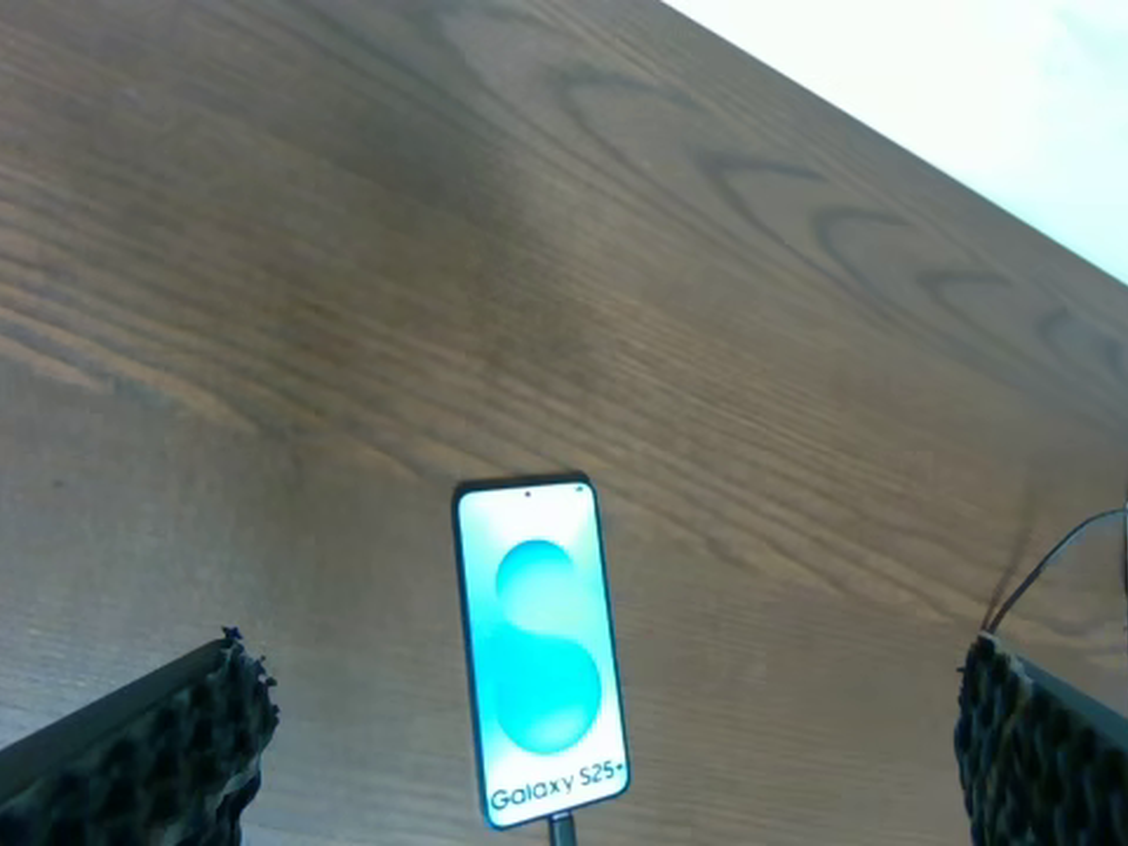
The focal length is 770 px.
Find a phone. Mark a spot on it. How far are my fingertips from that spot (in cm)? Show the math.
Where the fingertips would meet: at (614, 694), depth ≈ 9.5 cm
Phone: at (534, 595), depth ≈ 37.4 cm
Forward = object depth − fingertip depth = 37.4 − 9.5 = 27.9 cm
Right of the fingertips ≈ -4.2 cm
Down from the fingertips ≈ 5.0 cm
Total distance = √(forward² + right² + down²) = √(27.9² + (-4.2)² + 5.0²) = 28.7 cm
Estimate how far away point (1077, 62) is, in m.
0.492
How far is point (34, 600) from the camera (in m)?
0.289
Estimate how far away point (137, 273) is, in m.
0.328
